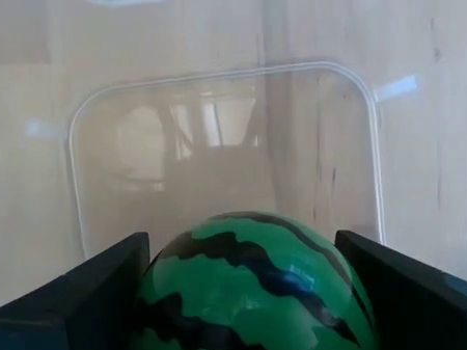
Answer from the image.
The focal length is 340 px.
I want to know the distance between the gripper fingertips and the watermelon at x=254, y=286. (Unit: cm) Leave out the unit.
4.3

